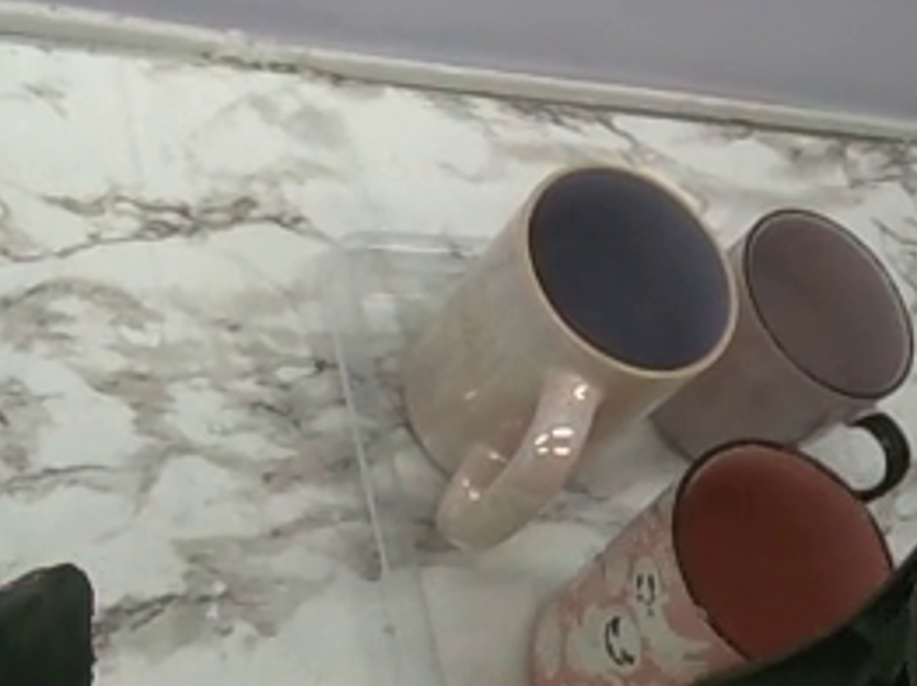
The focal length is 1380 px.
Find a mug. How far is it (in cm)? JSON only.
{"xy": [575, 351], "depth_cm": 45.2}
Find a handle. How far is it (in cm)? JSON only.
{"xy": [498, 491], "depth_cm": 46.1}
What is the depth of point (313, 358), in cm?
53.8
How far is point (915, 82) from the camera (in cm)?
78.0
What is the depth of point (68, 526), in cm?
46.2
